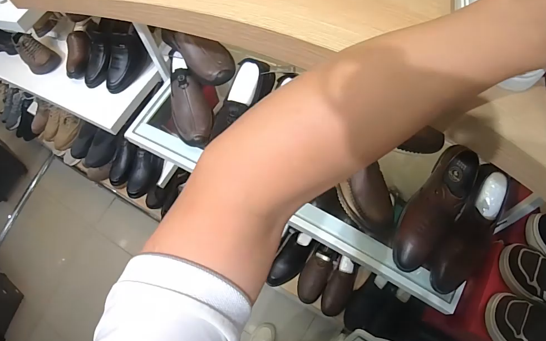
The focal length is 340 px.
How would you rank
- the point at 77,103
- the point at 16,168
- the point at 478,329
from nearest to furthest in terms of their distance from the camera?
the point at 478,329
the point at 77,103
the point at 16,168

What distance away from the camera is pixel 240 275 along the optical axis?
0.181 meters

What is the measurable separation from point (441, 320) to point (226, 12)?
0.689 meters

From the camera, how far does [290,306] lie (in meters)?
1.373

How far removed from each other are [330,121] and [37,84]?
1.116 metres

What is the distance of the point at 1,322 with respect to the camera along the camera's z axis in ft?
4.052

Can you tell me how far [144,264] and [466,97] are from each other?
213 millimetres

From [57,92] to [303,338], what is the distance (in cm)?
128.6

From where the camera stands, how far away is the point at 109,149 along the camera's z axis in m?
1.133

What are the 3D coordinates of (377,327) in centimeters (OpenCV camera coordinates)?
(36.3, 50.0, 102.0)

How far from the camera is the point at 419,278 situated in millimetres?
614

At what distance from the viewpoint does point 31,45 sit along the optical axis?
0.898 metres

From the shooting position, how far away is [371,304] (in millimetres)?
1062

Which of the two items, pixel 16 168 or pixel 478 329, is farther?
pixel 16 168

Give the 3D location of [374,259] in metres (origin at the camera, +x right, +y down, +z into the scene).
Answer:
(0.202, 0.165, 0.636)

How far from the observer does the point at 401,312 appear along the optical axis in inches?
39.86

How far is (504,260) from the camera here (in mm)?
550

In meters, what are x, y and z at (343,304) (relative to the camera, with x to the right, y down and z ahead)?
(0.248, 0.437, 1.069)

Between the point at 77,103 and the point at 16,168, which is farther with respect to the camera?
the point at 16,168

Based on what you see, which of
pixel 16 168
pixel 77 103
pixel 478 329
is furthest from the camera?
pixel 16 168

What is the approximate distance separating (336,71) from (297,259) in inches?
40.61

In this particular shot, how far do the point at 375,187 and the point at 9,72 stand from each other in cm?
124.9
